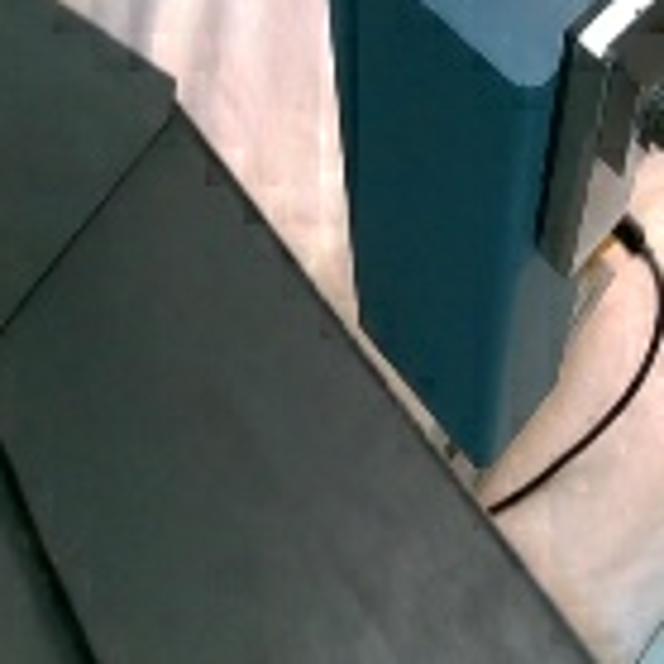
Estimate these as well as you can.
Operator: What's the depth of pixel (604, 370) in this frame?
Robot: approx. 509 millimetres
Operator: Distance of pixel (546, 107) relative to pixel (465, 394)?
Robot: approx. 66 millimetres
Operator: Estimate depth: pixel (298, 231).
Robot: approx. 665 millimetres
